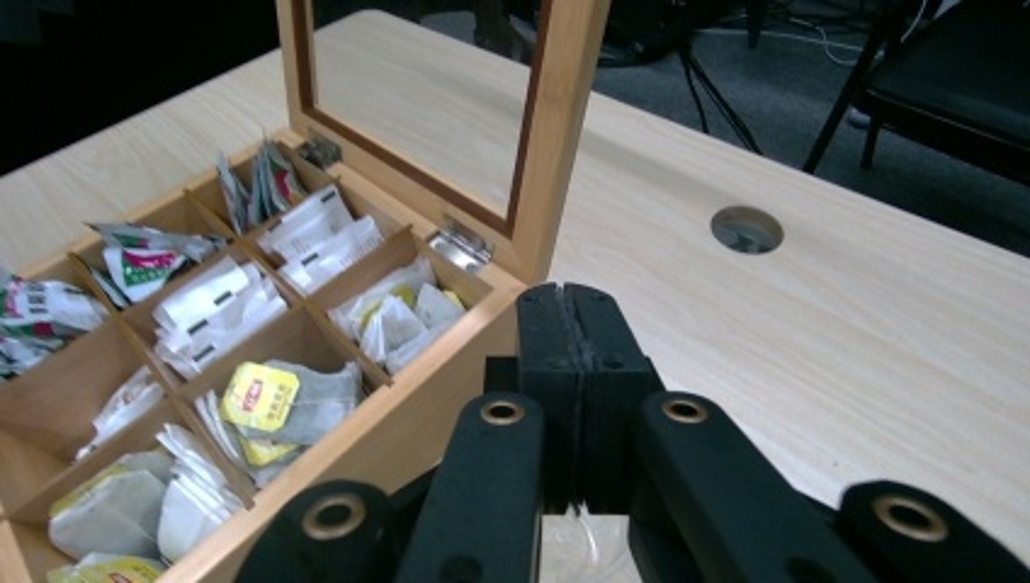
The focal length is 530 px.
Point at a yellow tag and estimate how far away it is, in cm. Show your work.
Location: (263, 385)
Endpoints: (229, 387), (289, 407)
Size in the image = √((289 − 229)² + (407 − 387)²) = 63 px
Physical size ≈ 3.1 cm
Distance = focal length × physical size ÷ size in the image = 530 × 3.1 ÷ 63 = 26.1 cm
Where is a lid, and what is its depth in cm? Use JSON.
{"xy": [453, 122], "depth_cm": 27.0}
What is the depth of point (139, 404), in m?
0.246
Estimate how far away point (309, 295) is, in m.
0.264
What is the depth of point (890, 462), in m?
0.266
